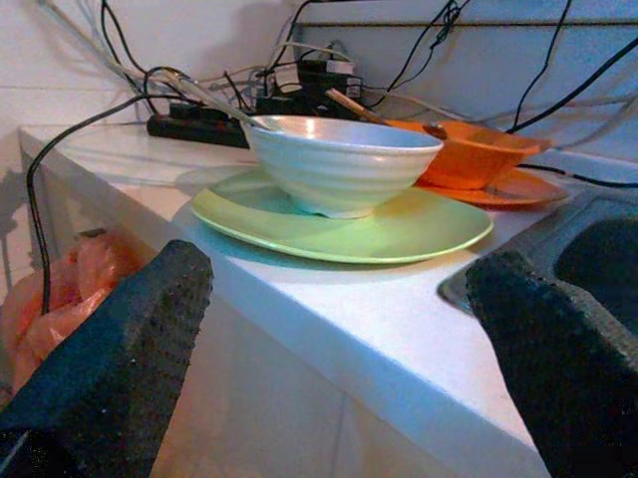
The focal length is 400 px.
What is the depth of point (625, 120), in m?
0.50
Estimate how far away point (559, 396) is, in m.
0.07
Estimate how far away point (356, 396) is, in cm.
19.2
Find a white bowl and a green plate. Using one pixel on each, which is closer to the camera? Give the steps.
White bowl: at (340, 168), depth ≈ 26.2 cm
Green plate: at (420, 224), depth ≈ 30.9 cm
Comparison: 26.2 < 30.9
Answer: white bowl
